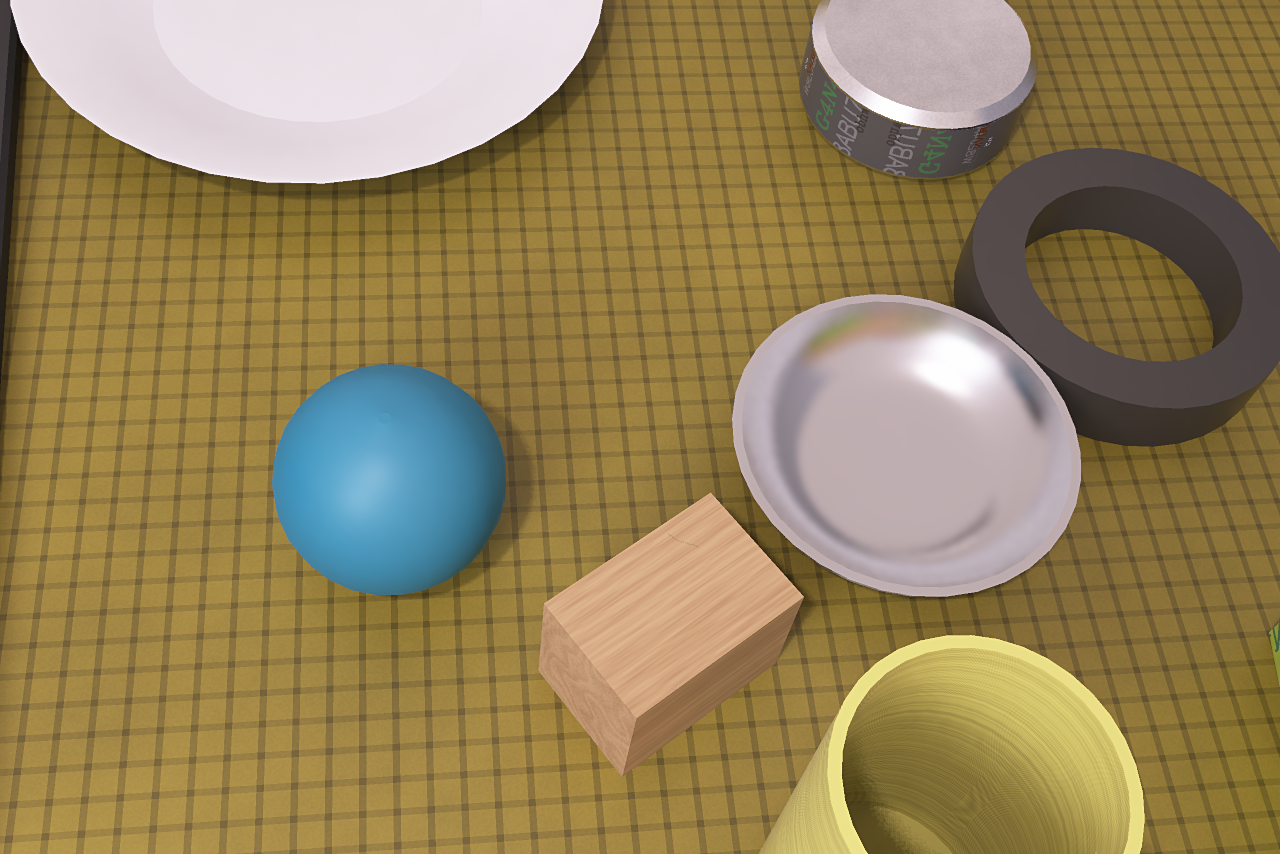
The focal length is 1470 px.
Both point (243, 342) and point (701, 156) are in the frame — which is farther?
point (701, 156)

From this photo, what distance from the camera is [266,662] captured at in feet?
1.405

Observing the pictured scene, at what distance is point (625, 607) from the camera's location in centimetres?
39.7

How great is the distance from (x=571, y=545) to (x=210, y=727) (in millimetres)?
119

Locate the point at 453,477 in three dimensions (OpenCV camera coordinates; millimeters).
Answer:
(-51, 14, 400)

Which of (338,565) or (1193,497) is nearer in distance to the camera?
(338,565)

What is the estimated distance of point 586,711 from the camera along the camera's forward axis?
415mm

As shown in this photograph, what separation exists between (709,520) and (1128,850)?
15.0cm

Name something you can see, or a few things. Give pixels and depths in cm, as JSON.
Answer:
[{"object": "ball", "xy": [389, 479], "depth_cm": 39.3}, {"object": "bowl", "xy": [906, 445], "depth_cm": 48.3}]

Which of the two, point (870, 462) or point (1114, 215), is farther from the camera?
point (1114, 215)

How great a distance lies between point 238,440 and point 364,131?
130 millimetres

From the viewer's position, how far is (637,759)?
416 mm

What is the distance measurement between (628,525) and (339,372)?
0.357 feet

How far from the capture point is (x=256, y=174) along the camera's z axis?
493mm

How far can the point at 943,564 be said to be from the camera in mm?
457

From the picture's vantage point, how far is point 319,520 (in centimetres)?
39.8

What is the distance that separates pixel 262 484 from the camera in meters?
0.459

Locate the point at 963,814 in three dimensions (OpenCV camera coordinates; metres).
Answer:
(0.087, 0.104, 0.394)
